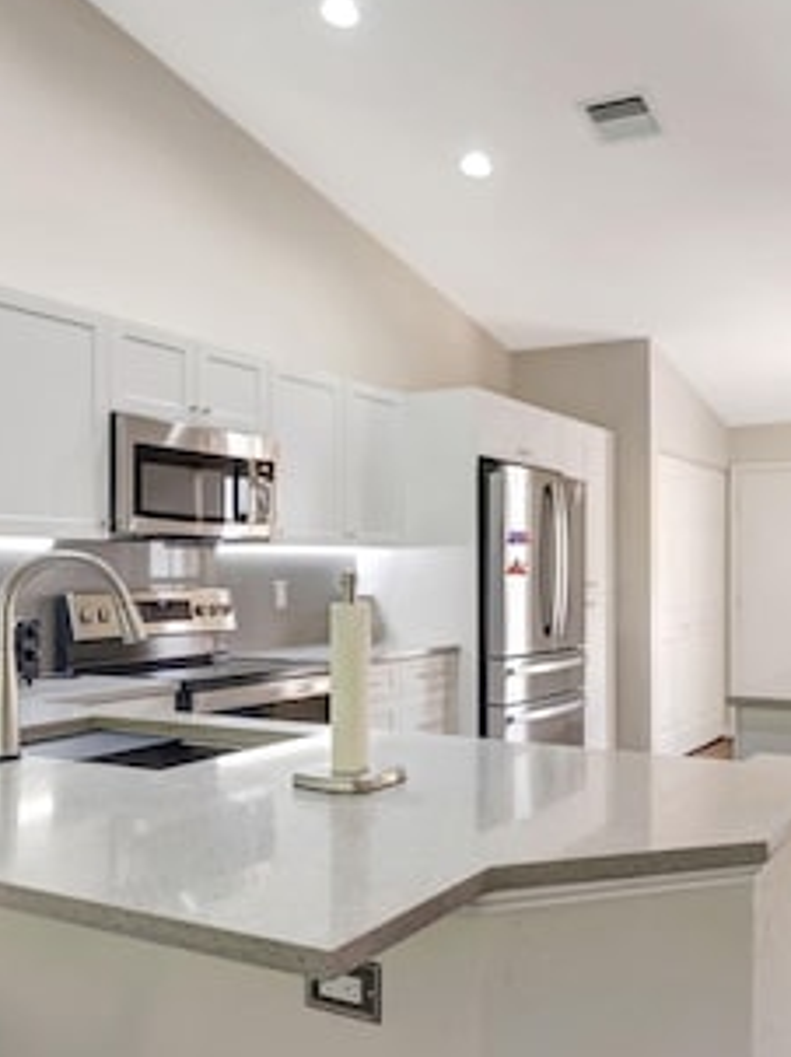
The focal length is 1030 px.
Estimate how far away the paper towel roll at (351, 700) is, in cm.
156.4
